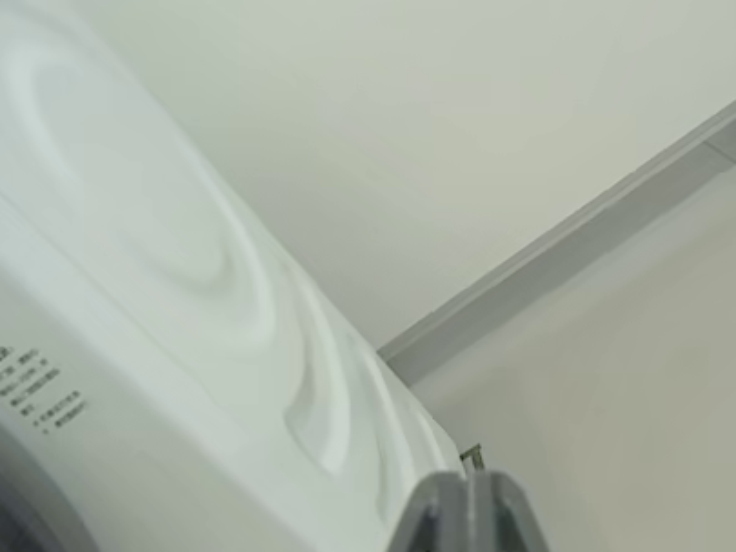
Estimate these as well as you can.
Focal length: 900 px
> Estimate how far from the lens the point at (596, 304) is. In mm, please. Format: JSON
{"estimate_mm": 1051}
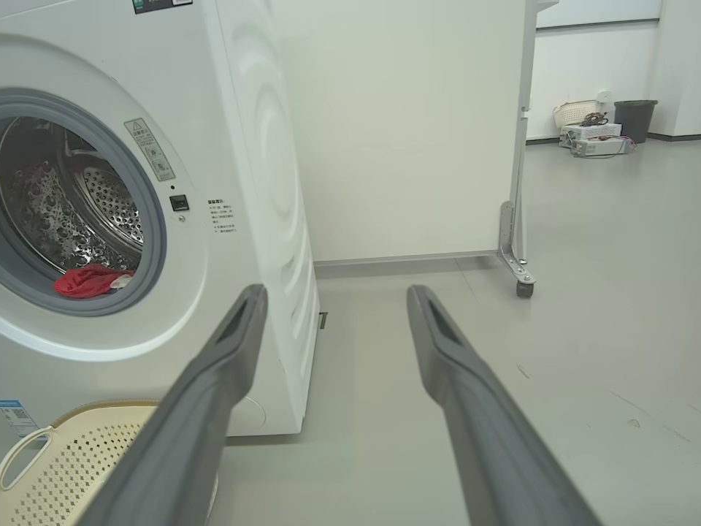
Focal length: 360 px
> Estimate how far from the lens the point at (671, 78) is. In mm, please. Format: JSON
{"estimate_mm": 2435}
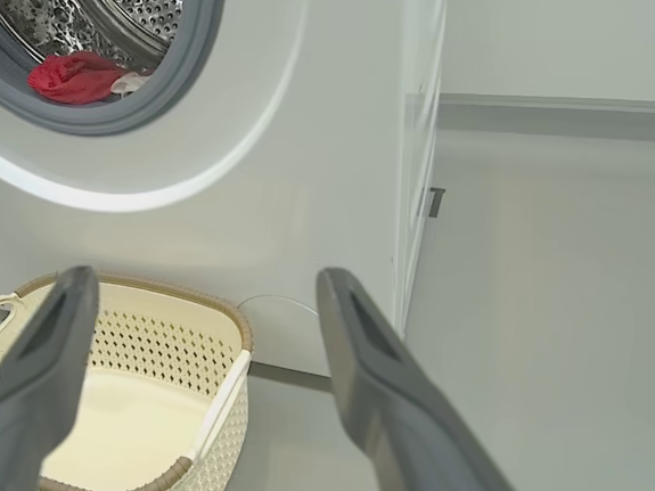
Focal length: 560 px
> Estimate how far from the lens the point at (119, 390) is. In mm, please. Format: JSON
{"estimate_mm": 626}
